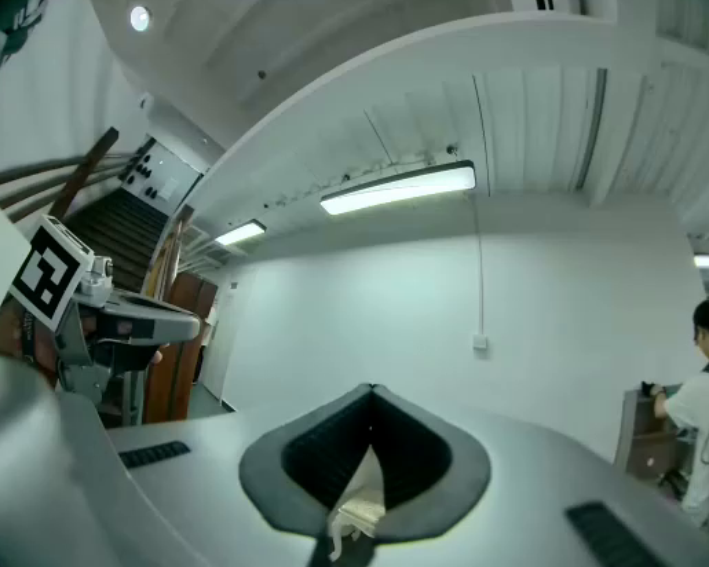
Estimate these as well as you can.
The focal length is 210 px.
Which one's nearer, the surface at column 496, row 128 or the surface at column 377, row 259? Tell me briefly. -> Should be the surface at column 496, row 128.
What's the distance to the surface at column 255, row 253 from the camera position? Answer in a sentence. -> The camera is 3.24 meters from the surface at column 255, row 253.
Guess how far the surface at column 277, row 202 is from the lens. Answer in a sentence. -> I'd estimate 2.27 meters.
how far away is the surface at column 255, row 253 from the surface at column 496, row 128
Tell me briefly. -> Approximately 3.43 meters.
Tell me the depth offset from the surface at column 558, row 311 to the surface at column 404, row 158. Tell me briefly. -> Around 0.47 meters deeper.
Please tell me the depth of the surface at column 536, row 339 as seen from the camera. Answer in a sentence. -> I'd estimate 1.01 meters.
